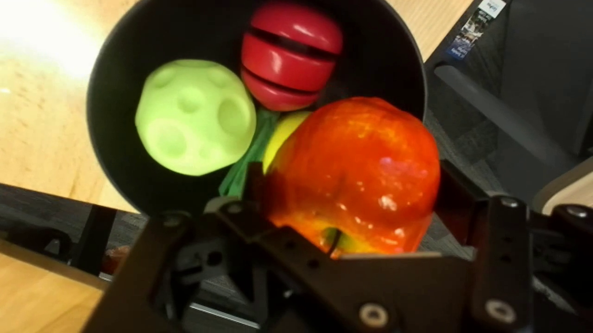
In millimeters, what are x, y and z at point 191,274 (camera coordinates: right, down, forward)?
(-32, 32, 104)

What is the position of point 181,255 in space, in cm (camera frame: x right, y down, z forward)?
(-3.4, 2.5, 9.9)

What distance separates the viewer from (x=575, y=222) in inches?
4.21

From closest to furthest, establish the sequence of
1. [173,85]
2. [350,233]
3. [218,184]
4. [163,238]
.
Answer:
[163,238], [350,233], [173,85], [218,184]

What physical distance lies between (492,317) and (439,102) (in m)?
1.198

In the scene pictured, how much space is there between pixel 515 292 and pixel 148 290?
0.266ft

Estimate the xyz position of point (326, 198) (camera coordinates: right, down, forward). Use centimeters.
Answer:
(1.1, 1.2, 12.9)

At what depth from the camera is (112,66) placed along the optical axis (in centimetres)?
17.3

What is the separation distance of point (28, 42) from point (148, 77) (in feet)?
0.279

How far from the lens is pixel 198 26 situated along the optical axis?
0.206 meters

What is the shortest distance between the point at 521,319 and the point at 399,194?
6.5cm

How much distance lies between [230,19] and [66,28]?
0.334 ft

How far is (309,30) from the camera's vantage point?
0.188 m

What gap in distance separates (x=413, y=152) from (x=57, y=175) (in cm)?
27.5

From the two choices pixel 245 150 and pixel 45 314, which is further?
pixel 45 314

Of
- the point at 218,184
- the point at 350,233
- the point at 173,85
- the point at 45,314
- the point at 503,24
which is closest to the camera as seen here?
the point at 350,233

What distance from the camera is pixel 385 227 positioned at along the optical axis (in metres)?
0.127

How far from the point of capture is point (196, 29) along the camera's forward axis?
0.679 ft

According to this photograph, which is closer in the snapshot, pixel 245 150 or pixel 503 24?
pixel 245 150

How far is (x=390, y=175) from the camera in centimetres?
12.7

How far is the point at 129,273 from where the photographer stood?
8.4 cm

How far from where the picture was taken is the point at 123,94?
195 millimetres

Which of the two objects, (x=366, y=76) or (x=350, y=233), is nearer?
(x=350, y=233)
